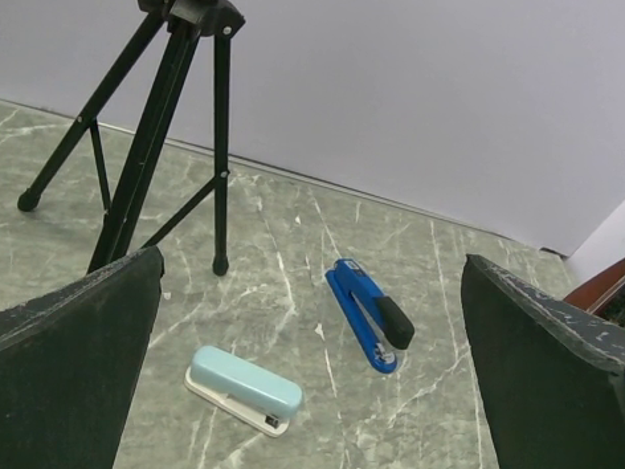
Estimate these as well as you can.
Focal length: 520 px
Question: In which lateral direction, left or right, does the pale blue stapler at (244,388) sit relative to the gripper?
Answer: left

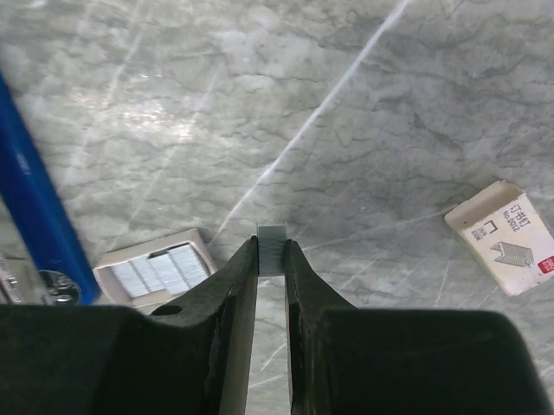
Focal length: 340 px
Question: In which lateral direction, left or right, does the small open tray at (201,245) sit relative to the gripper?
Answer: left

